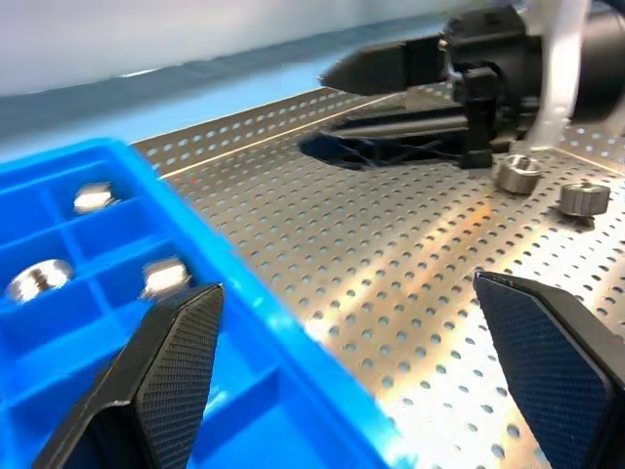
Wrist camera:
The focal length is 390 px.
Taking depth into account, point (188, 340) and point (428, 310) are 21.2 cm apart.
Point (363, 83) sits 21.3 cm from the camera.
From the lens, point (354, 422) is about 13.8 cm away.
